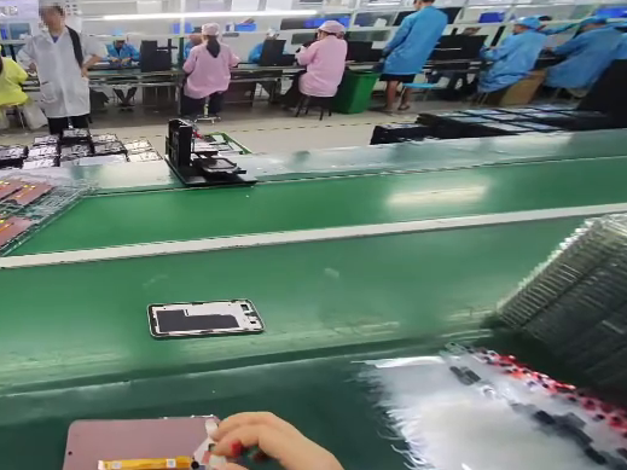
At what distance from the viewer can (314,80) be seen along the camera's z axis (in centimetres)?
458.8

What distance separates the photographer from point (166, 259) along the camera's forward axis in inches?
26.49

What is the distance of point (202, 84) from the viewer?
3554 millimetres

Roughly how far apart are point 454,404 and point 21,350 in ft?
1.686

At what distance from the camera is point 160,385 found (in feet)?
1.440

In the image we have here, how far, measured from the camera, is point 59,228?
68.5 centimetres

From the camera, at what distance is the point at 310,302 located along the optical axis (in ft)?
2.194

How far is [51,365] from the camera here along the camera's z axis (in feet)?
1.362

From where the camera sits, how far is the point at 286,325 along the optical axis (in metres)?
0.609

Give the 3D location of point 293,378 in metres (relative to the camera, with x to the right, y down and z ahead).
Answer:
(-0.028, 0.231, 0.513)

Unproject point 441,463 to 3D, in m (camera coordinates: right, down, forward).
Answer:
(0.107, 0.295, 0.483)

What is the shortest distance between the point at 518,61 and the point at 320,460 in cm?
672.8

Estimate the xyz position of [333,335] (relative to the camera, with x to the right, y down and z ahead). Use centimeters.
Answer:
(2.0, 18.5, 60.8)

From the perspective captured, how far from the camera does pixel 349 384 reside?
1.748 ft
